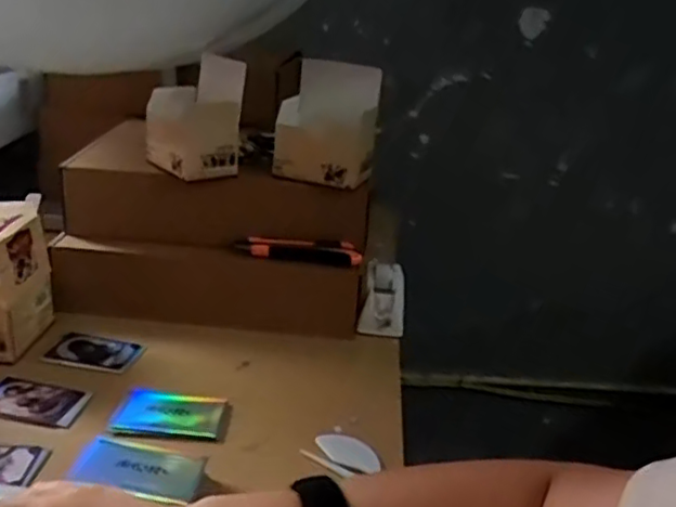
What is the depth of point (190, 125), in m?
0.75
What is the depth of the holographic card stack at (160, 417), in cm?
63.1
